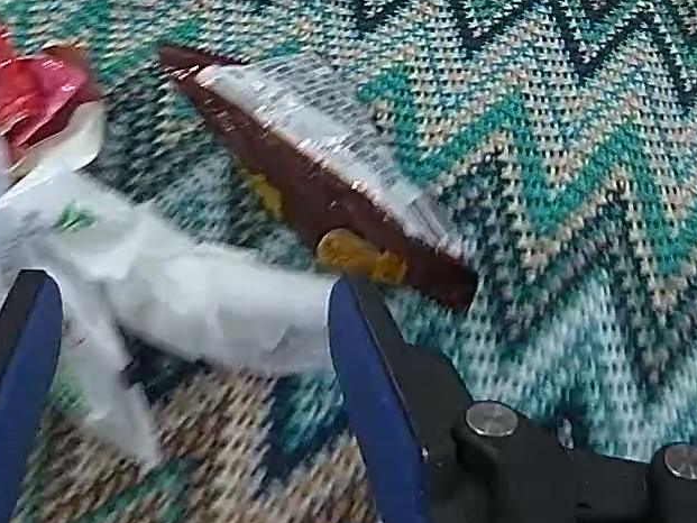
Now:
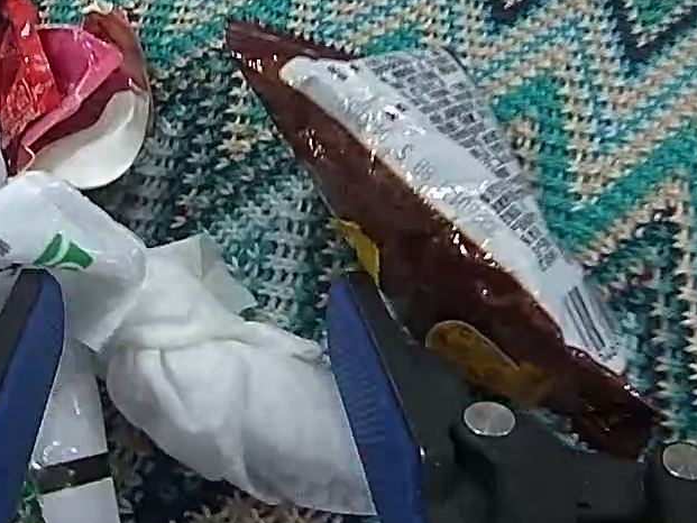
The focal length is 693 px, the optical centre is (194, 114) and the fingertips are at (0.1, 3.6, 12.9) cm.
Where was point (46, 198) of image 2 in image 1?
[56, 180]
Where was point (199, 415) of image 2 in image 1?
[187, 301]
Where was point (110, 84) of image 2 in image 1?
[76, 98]
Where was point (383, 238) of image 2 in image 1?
[282, 184]
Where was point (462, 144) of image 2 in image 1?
[327, 113]
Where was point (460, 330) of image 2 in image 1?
[340, 237]
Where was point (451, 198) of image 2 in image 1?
[319, 148]
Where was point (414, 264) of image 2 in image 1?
[304, 198]
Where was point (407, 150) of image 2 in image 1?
[288, 119]
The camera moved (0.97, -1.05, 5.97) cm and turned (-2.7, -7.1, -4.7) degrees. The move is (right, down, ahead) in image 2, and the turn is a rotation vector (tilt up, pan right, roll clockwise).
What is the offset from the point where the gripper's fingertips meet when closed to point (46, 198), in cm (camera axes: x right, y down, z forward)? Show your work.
Match in image 1: (56, 180)
Lens distortion: small
With the camera's turn undone = (56, 180) rotated by (2.7, 7.1, 4.7) degrees = (140, 139)
Parallax in x = 140 - 46 = 94 px
Pixels from centre = 140 - 194 = -54 px
Depth = (focal length · move right - pixels from centre · move ahead) / parallax = (693 · 0.97 - (-54) · 5.97) / 94 = (672.21 - (-322.38)) / 94 = 994.59 / 94 = 10.6 cm
Right of the camera = (x - centre x) · depth / focal length = (46 - 194) · 10.6 / 693 = -2.3 cm
Down from the camera = (y - centre y) · depth / focal length = (198 - 114) · 10.6 / 693 = 1.3 cm
Offset = (right, down, depth) - fingertips = (-2.3, 1.3, 10.6) - (0.1, 3.6, 12.9) = (-2.4, -2.3, -2.3) cm
If I closed now, would that point be between the fingertips? no
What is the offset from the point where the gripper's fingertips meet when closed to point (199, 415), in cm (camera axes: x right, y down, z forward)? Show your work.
Match in image 1: (187, 301)
Lens distortion: too large to triangulate
Depth ≈ 10.2 cm
Right of the camera ≈ 0.1 cm
Down from the camera ≈ 4.7 cm
Offset = (right, down, depth) - fingertips = (0.1, 4.7, 10.2) - (0.1, 3.6, 12.9) = (0.0, 1.1, -2.7) cm
If I closed now, would that point be between the fingertips? maybe
